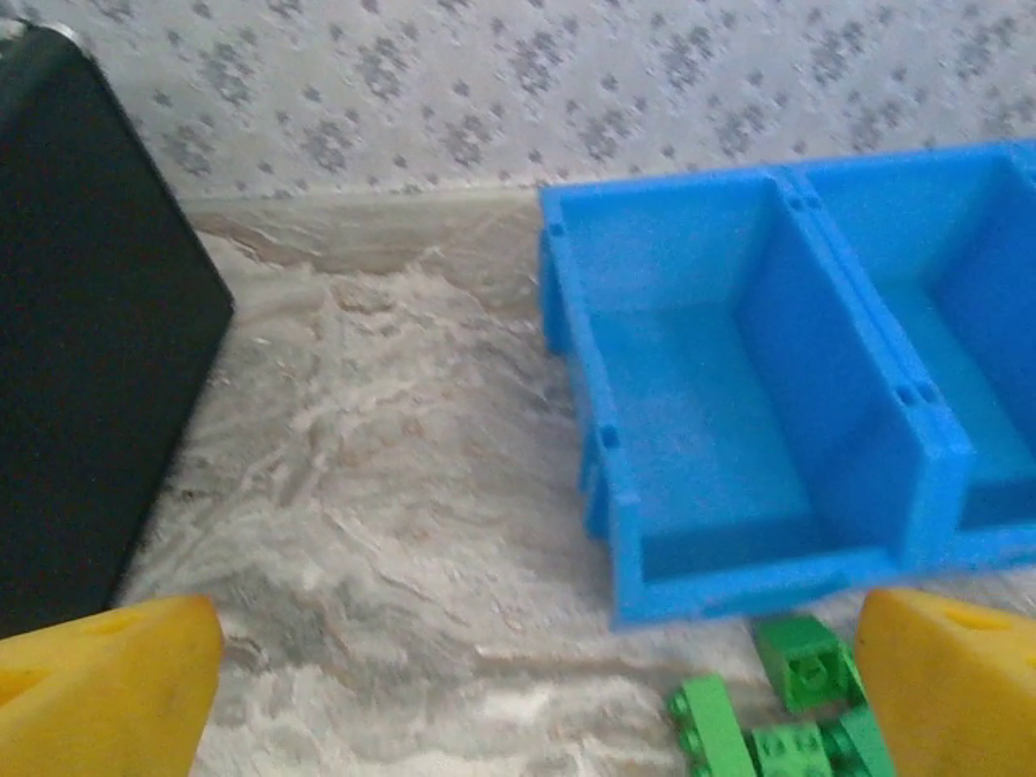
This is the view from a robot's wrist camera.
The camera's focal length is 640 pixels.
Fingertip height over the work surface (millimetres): 264
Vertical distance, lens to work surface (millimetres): 361
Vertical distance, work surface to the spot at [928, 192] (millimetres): 78
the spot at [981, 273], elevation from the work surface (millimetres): 46
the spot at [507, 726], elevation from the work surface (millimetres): 0
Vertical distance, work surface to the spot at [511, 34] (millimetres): 120
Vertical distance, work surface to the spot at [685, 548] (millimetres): 0
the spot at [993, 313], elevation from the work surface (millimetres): 38
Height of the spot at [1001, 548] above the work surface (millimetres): 56
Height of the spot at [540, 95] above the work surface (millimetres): 72
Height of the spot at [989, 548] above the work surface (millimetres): 56
